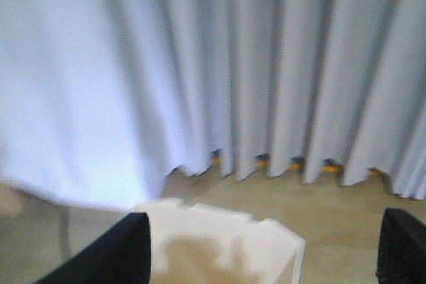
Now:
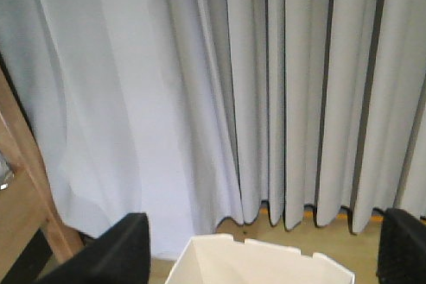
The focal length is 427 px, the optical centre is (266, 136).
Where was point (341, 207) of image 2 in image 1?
[293, 158]
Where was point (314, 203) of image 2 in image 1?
[266, 153]
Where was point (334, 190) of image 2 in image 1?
[287, 145]
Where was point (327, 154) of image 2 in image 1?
[281, 108]
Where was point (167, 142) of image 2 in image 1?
[109, 94]
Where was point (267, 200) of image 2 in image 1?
[219, 151]
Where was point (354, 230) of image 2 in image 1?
[307, 181]
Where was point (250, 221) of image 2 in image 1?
[201, 172]
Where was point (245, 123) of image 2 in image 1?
[196, 74]
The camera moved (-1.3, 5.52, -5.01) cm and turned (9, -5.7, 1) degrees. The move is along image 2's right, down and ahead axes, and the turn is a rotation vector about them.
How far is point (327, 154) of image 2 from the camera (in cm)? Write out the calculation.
Same point in image 1: (281, 108)
Lens distortion: small
Corrected for the turn = (281, 108) rotated by (-9, 5.7, -1) degrees = (324, 175)
Disparity in y = 175 - 154 = 21 px
Pixels from centre = 175 - 136 = 39 px
Depth = (focal length × move down - pixels from centre × move ahead) / disparity = (427 × 5.52 - 39 × (-5.01)) / 21 = (2357.04 - (-195.39)) / 21 = 2552.43 / 21 = 121.5 cm
